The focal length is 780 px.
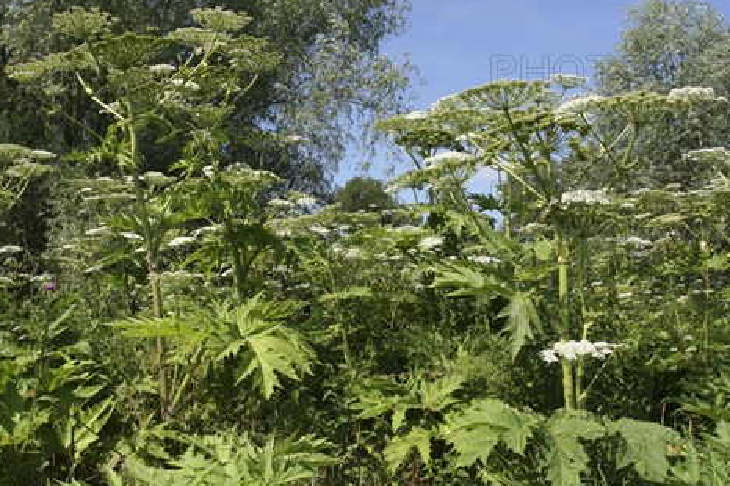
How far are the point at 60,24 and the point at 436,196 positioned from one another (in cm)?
250

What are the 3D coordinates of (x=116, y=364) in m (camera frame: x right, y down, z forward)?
(-1.43, 0.70, 4.44)

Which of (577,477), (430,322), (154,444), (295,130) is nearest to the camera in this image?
(577,477)

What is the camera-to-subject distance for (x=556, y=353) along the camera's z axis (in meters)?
3.70

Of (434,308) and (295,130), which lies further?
(295,130)

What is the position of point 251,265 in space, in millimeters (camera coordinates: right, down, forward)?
(-727, 145, 4981)

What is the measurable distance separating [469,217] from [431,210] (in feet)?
2.28

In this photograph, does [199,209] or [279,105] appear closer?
[199,209]

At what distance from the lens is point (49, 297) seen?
4.01 meters

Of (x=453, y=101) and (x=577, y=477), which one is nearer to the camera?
(x=577, y=477)

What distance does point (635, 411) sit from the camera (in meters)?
4.40

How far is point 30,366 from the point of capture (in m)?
4.22

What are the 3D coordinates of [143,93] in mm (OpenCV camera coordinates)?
(-1234, -833, 4301)

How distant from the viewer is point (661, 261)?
6310 mm

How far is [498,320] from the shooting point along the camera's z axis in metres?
4.78

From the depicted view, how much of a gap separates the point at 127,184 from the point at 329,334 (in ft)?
4.90

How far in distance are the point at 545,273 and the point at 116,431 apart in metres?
2.44

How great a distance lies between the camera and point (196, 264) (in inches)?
202

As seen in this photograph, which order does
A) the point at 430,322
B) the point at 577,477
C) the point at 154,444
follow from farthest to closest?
the point at 430,322, the point at 154,444, the point at 577,477

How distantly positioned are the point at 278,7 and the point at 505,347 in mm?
13642

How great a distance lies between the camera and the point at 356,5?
17701 mm

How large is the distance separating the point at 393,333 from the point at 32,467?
218 cm

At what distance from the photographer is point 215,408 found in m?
4.27
